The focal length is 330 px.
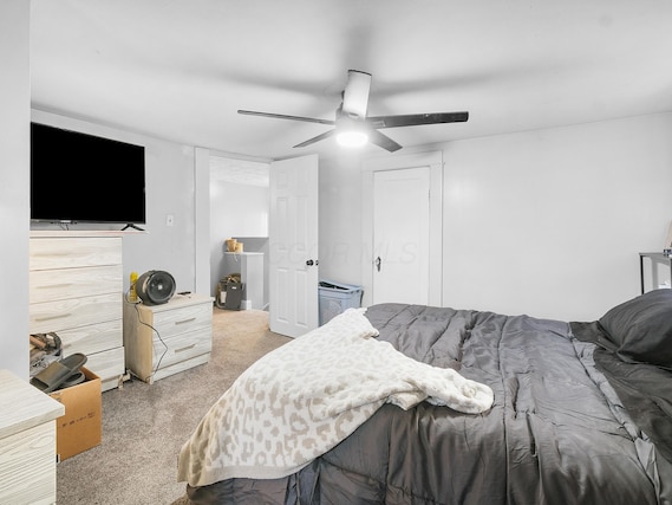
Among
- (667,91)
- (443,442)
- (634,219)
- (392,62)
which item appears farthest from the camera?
(634,219)

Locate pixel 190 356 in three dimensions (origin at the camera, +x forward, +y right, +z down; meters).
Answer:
(3.13, -1.35, 0.97)

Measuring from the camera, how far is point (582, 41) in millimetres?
1730

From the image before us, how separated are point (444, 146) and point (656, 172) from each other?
1807 mm

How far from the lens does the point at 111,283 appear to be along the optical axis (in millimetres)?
2696

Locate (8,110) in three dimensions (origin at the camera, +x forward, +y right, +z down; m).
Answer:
(1.20, -1.15, -0.50)

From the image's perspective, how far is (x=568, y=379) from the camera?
139 centimetres

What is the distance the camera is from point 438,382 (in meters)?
1.22

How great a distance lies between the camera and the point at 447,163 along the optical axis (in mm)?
3643

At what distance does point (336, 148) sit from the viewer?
3.97 m

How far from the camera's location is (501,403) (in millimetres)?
1220

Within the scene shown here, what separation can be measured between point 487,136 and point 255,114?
243 centimetres

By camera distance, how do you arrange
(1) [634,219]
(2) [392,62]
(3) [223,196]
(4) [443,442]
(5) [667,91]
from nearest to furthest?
(4) [443,442]
(2) [392,62]
(5) [667,91]
(1) [634,219]
(3) [223,196]

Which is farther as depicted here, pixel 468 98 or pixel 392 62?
pixel 468 98

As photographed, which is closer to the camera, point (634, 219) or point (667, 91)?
point (667, 91)

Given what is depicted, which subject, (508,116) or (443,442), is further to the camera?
(508,116)

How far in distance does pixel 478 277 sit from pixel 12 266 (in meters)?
3.52

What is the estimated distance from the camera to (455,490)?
3.43 feet

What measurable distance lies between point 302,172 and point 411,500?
3462mm

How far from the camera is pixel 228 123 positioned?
3.09 metres

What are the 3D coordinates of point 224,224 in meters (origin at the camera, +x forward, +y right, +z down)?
(6.36, -2.10, -0.54)

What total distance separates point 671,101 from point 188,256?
182 inches

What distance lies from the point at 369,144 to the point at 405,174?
547mm
